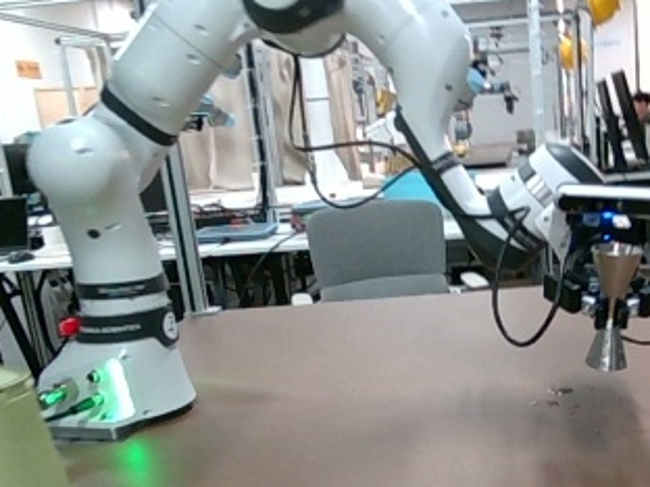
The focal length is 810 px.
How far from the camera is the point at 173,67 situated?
1.020m

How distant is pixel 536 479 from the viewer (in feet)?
2.536

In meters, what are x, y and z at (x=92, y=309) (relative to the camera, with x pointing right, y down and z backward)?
(-0.287, 0.086, -1.075)

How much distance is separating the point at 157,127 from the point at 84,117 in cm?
8.2

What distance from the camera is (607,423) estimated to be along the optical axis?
88.6 centimetres

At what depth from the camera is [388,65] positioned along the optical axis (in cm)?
98.1

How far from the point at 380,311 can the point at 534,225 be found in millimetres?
739

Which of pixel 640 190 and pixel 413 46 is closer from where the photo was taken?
pixel 640 190

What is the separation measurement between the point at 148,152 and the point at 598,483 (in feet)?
2.169

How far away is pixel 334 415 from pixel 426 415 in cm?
12.4

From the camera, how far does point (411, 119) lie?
956 mm

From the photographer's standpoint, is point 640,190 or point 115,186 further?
point 115,186

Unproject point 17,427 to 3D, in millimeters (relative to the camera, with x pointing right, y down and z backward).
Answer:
(-182, 112, -511)

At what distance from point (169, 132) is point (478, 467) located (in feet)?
1.829

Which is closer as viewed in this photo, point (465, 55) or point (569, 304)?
point (569, 304)

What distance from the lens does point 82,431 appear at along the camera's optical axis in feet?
3.507

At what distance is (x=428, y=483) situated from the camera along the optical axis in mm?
802

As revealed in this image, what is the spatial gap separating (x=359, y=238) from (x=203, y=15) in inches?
65.81

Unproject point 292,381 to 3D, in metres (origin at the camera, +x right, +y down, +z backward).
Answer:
(-0.046, 0.209, -1.222)

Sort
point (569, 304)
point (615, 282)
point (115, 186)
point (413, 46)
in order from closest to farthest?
1. point (615, 282)
2. point (569, 304)
3. point (413, 46)
4. point (115, 186)

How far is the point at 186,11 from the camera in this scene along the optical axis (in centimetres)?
101.0

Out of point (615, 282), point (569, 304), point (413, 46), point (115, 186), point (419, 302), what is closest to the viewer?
point (615, 282)

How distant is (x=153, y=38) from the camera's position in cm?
102.0
